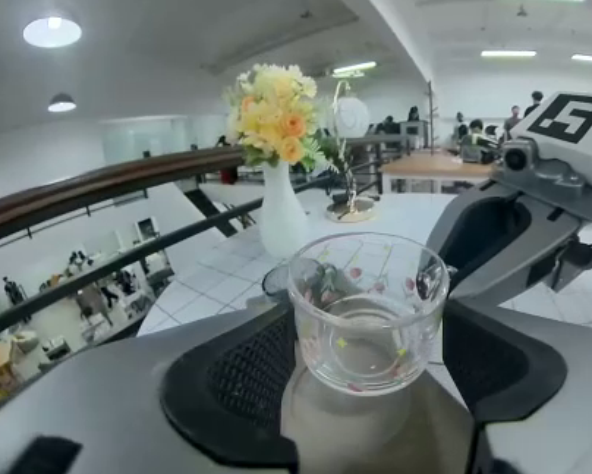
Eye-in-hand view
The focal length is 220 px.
Find the distance between the spot at pixel <418, 41> and the camera.
A. 5.70 m
B. 2.34 m
C. 3.65 m
D. 1.50 m
=> B
Find the distance between the spot at pixel <532, 235> and the spot at pixel <418, 41>.
A. 8.81 m
B. 4.20 m
=> B
Give me the range from the camera to the spot at pixel <522, 28>.
A. 1.58 m
B. 2.26 m
C. 1.11 m
D. 0.78 m
=> A
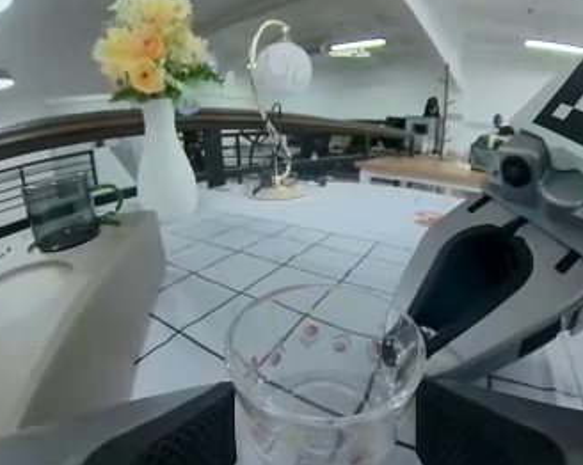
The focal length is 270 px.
Find the distance between the spot at pixel <240, 249> and the camera.
A. 0.66 m
B. 0.33 m
=> B
Find the distance between the spot at pixel <215, 36> and the spot at pixel <564, 297>.
A. 6.55 m
B. 3.95 m
C. 2.38 m
D. 1.44 m
=> A
Give me the range from the camera to the spot at pixel <404, 176>.
A. 0.66 m
B. 1.32 m
=> B
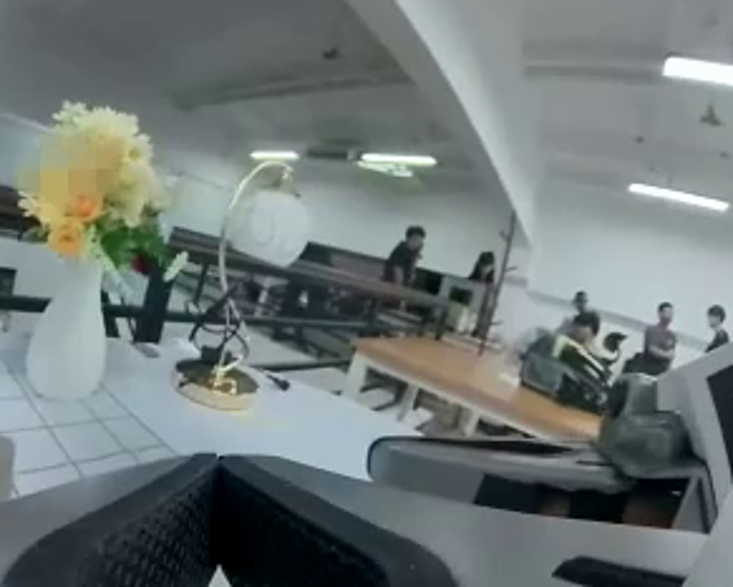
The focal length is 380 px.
Find the distance between the spot at pixel <396, 79> and the camera.
A. 7.00 m
B. 2.43 m
C. 4.12 m
D. 1.43 m
=> C
Find the distance between the spot at pixel <396, 79> and the spot at pixel <472, 333>.
A. 0.28 m
B. 2.82 m
C. 0.61 m
D. 1.31 m
=> B
Give me the range from the camera to the spot at pixel <235, 31>.
A. 7.81 m
B. 5.17 m
C. 3.43 m
=> C
